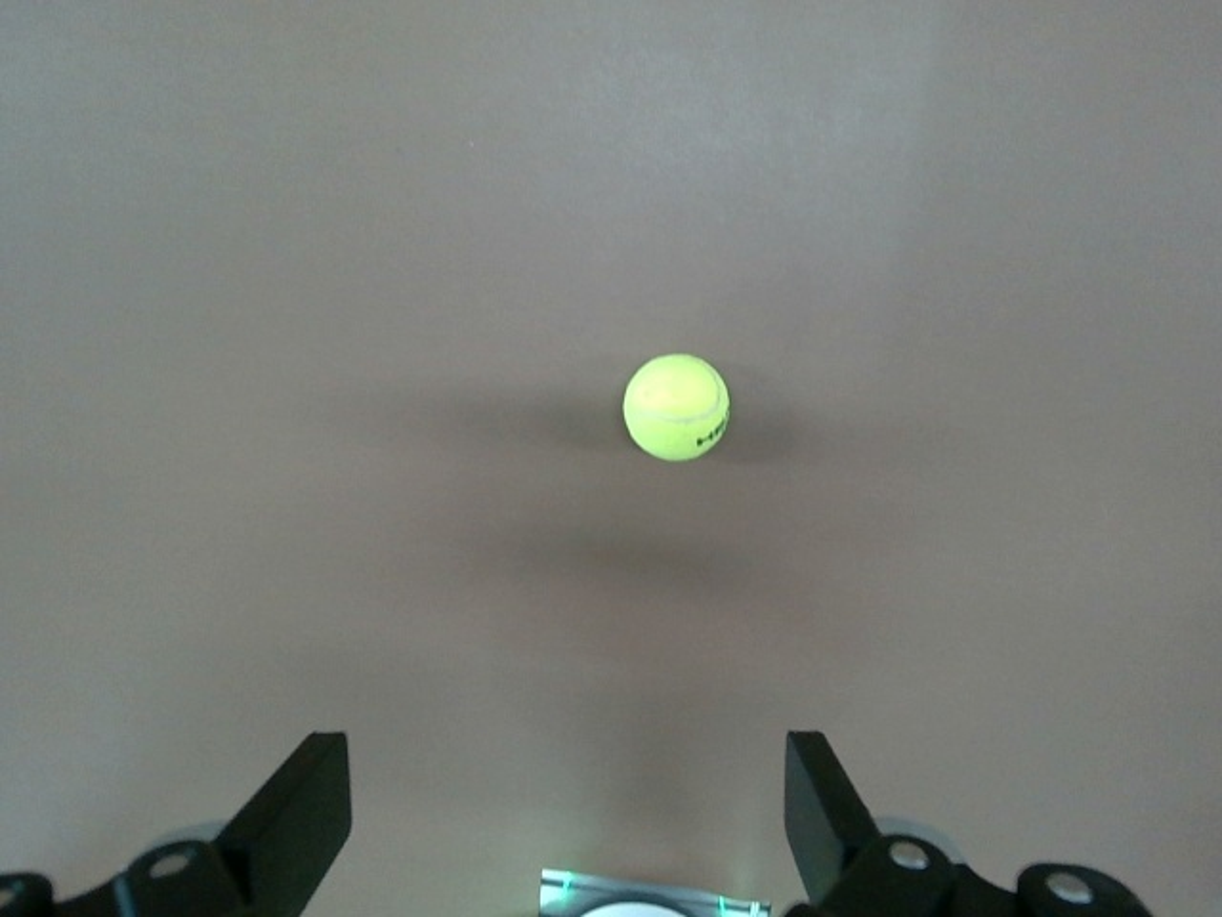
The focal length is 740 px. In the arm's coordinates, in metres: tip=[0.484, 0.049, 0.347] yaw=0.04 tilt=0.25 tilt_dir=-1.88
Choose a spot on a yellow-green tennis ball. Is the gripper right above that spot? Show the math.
Yellow-green tennis ball: at (676, 400)
Where the gripper would land: (640, 414)
Error right in the image: about 0.021 m
Error up in the image: about 0.009 m
Image right, in the arm's axes = (cos(yaw), sin(yaw)) = (cos(0.04), sin(0.04)) = (0.999, 0.040)
Image up, in the arm's axes = (-sin(yaw), cos(yaw)) = (-0.040, 0.999)
Move = error right * image right + error up * image up = 0.021 * (0.999, 0.040) + 0.009 * (-0.040, 0.999) = (0.021, 0.010) m
Goal = tip + move = (0.484, 0.049) + (0.021, 0.010) = (0.505, 0.059) m
Length of the move = sqrt(0.021^2 + 0.010^2) = 0.023 m
Lined up (within 0.02 m)? 0.023 >= 0.02, so no
